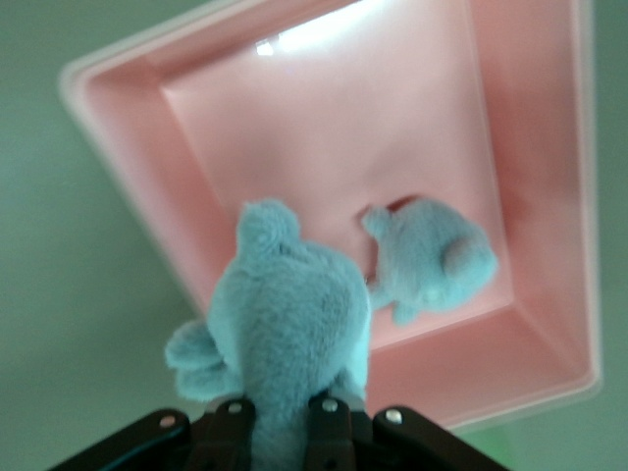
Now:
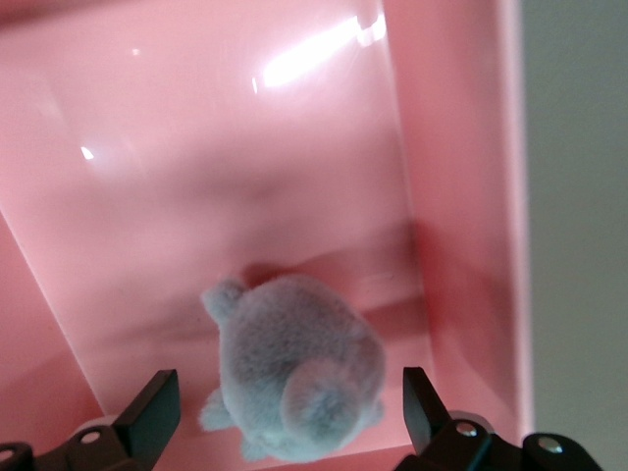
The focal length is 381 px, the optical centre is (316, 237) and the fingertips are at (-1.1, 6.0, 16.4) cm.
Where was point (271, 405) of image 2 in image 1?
[435, 271]
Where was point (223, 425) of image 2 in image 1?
[382, 304]
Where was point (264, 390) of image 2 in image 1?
[430, 264]
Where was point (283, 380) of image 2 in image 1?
[441, 256]
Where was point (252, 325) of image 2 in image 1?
[412, 230]
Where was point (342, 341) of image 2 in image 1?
[470, 230]
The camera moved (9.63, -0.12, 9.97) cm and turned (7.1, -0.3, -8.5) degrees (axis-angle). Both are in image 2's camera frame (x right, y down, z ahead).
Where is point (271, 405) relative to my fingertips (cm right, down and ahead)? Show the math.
In image 1: (435, 271)
Lens distortion: small
With the camera's turn undone = (435, 271) rotated by (-7.1, 0.3, 8.5) degrees = (430, 337)
Parallax in x = 430 - 271 = 159 px
Pixels from centre = 430 - 316 = 114 px
Depth = (focal length * move right - pixels from centre * move ahead) / parallax = (381 * 9.63 - 114 * 9.97) / 159 = (3669.03 - 1136.58) / 159 = 2532.45 / 159 = 15.9 cm
Right of the camera = (x - centre x) * depth / focal length = (271 - 316) * 15.9 / 381 = -1.9 cm
Down from the camera = (y - centre y) * depth / focal length = (405 - 237) * 15.9 / 381 = 7.0 cm
From the fingertips = (right, down, depth) - fingertips = (-1.9, 7.0, 15.9) - (-1.1, 6.0, 16.4) = (-0.8, 1.0, -0.5) cm
Is that point where the fingertips would close? maybe
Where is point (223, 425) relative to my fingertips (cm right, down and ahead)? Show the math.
In image 1: (382, 304)
Lens distortion: small
With the camera's turn undone = (382, 304) rotated by (-7.1, 0.3, 8.5) degrees = (372, 364)
Parallax in x = 372 - 223 = 149 px
Pixels from centre = 372 - 316 = 56 px
Depth = (focal length * move right - pixels from centre * move ahead) / parallax = (381 * 9.63 - 56 * 9.97) / 149 = (3669.03 - 558.32) / 149 = 3110.71 / 149 = 20.9 cm
Right of the camera = (x - centre x) * depth / focal length = (223 - 316) * 20.9 / 381 = -5.1 cm
Down from the camera = (y - centre y) * depth / focal length = (425 - 237) * 20.9 / 381 = 10.3 cm
From the fingertips = (right, down, depth) - fingertips = (-5.1, 10.3, 20.9) - (-1.1, 6.0, 16.4) = (-4.0, 4.3, 4.5) cm
Is that point where the fingertips would close? no
